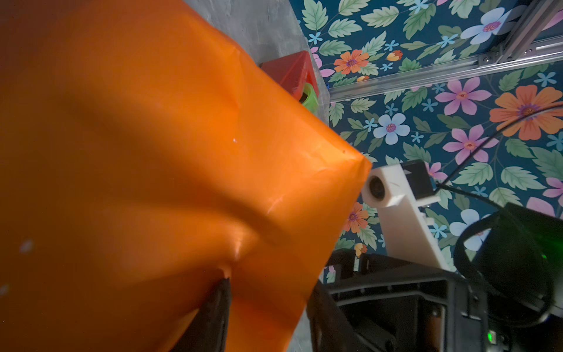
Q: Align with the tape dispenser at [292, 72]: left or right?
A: Right
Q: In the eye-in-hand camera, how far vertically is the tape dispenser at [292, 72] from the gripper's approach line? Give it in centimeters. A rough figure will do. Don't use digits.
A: Up: nine centimetres
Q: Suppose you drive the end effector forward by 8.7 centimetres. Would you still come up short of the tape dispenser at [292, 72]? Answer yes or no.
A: Yes
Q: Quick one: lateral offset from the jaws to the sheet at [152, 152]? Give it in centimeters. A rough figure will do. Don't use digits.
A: Left: four centimetres
